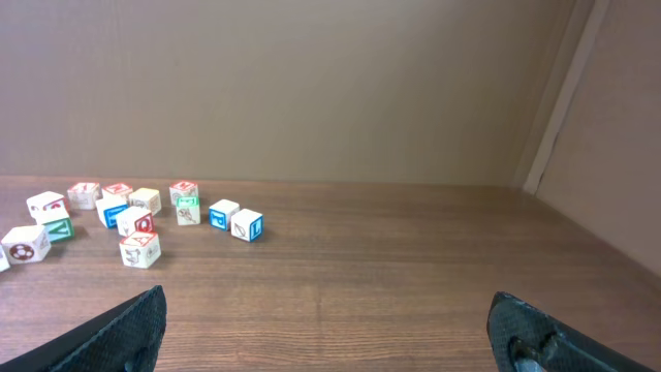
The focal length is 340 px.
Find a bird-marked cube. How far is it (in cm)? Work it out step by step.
Position in the image: (138, 246)
Edges: (140, 231), (140, 268)
Span in the image = 268 − 231 = 37 px
True span ≈ 4.1 cm
Distance = focal length × true span / span in the image = 340 × 4.1 / 37 = 37.7 cm
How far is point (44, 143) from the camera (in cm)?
54.9
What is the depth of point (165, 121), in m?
0.560
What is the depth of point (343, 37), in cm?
54.1
